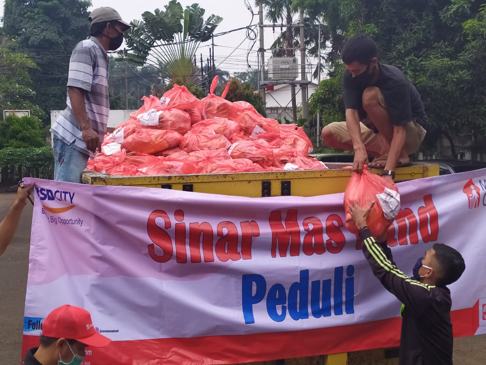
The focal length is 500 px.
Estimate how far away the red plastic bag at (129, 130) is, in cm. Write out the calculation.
Edge pixels: (113, 140), (138, 122)
Physical size ≈ 29.3 cm
Apparent size = √((138 − 113)² + (140 − 122)²) = 31 px
Distance = focal length × physical size / apparent size = 500 × 29.3 / 31 = 472.6 cm
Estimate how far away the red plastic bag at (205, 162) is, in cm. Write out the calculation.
Edge pixels: (184, 160), (229, 156)
Physical size ≈ 35.4 cm
Apparent size = √((229 − 184)² + (160 − 156)²) = 45 px
Distance = focal length × physical size / apparent size = 500 × 35.4 / 45 = 393.3 cm
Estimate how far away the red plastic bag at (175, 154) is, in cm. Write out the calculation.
Edge pixels: (159, 153), (186, 156)
Physical size ≈ 23.7 cm
Apparent size = √((186 − 159)² + (156 − 153)²) = 27 px
Distance = focal length × physical size / apparent size = 500 × 23.7 / 27 = 438.9 cm
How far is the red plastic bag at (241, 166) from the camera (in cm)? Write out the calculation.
Edge pixels: (210, 170), (264, 168)
Physical size ≈ 39.6 cm
Apparent size = √((264 − 210)² + (170 − 168)²) = 54 px
Distance = focal length × physical size / apparent size = 500 × 39.6 / 54 = 366.7 cm
